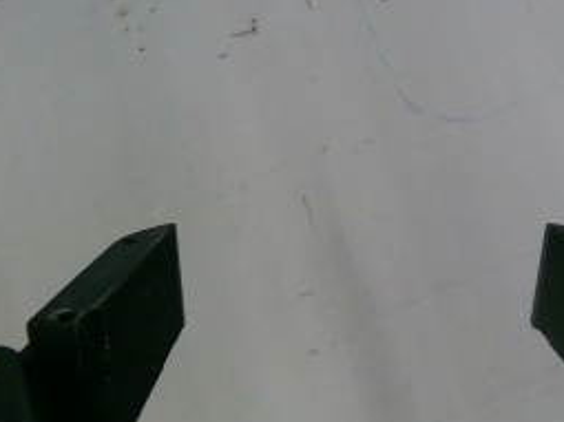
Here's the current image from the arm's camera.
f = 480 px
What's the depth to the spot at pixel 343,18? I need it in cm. 24.4
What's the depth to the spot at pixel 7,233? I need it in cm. 24.0
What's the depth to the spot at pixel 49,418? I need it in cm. 6.9
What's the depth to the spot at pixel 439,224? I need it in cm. 22.6
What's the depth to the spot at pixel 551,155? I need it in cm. 22.7
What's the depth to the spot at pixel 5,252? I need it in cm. 23.8
